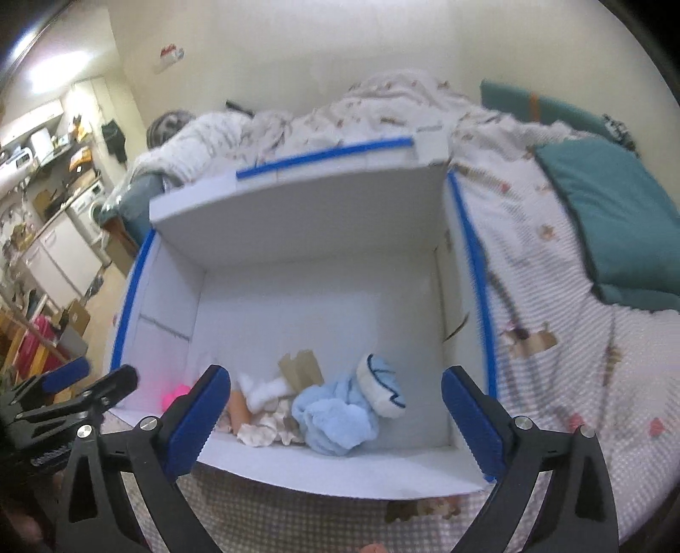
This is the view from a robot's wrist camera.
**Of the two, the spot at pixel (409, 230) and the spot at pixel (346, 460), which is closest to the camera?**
Looking at the spot at pixel (409, 230) and the spot at pixel (346, 460), the camera sits closer to the spot at pixel (346, 460).

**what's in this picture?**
A wrist or gripper camera view of an open white box with blue edges, holding a few soft-looking items, on a patterned bedspread.

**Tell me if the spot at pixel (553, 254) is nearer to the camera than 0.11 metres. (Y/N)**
N

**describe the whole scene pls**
A white box with blue edging sits open on patterned bedding, with a pile of cloths and other small items near its front edge. Gripper fingers with blue pads reach in from the bottom of the frame. Behind it are rumpled covers and a plain wall, with a cluttered kitchen-like area off to the left.

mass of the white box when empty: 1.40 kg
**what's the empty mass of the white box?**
1.40 kg

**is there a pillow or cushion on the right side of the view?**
Yes, there's a teal one on the right.

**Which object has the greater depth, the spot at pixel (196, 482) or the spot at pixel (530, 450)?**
Of the pair the spot at pixel (196, 482) and the spot at pixel (530, 450), the one farther out is the spot at pixel (196, 482).

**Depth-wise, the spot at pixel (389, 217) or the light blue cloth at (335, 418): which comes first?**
In the depth comparison of the spot at pixel (389, 217) and the light blue cloth at (335, 418), the closer one is the light blue cloth at (335, 418).

